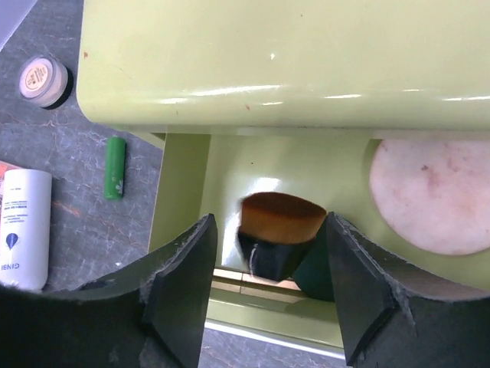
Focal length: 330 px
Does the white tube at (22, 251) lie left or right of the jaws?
Left.
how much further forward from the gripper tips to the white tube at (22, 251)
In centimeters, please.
7.9 cm.
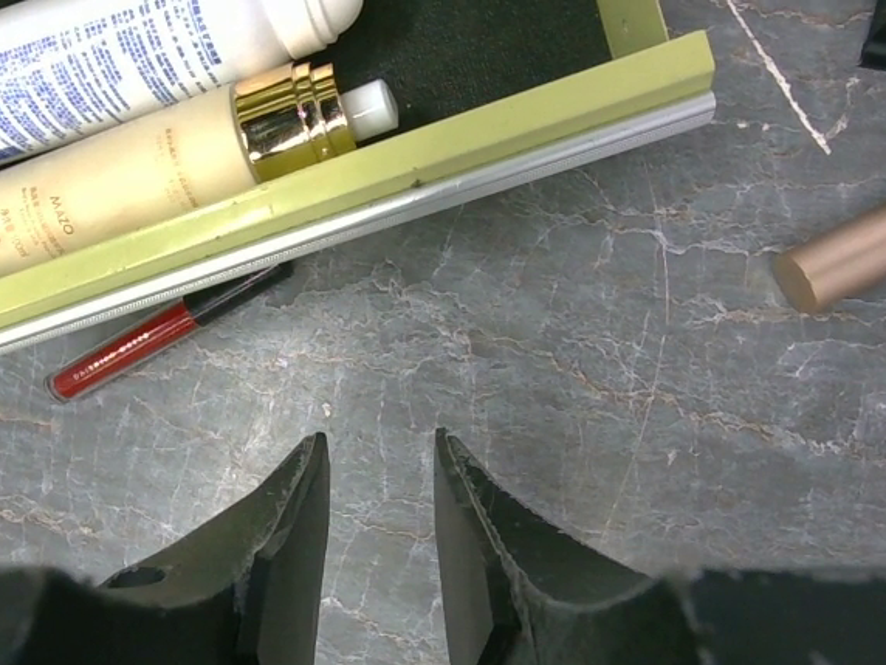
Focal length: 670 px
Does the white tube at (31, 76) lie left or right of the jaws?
Left.
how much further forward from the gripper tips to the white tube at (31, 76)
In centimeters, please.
11.9 cm.
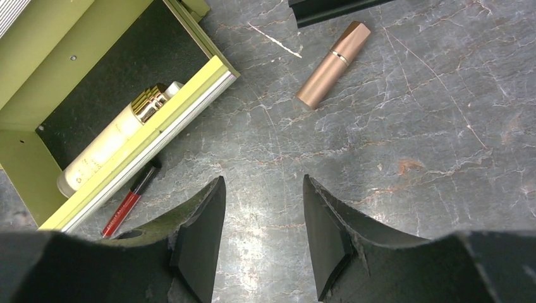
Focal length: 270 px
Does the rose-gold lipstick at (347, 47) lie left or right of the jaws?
Right.
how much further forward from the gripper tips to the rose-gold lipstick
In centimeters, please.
12.7 cm.
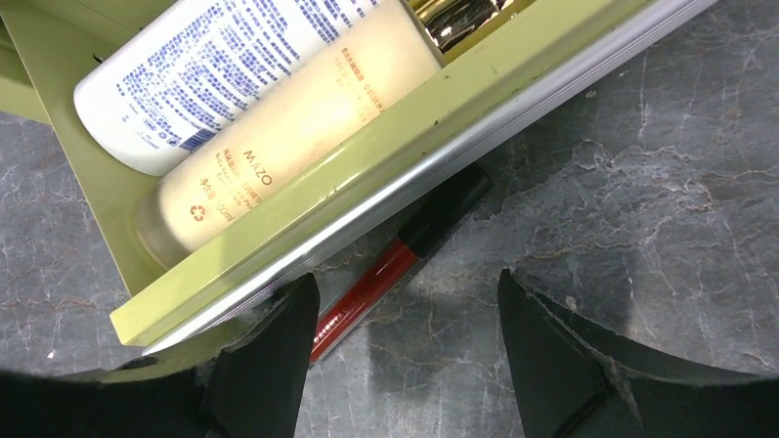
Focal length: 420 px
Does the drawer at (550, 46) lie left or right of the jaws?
Right.
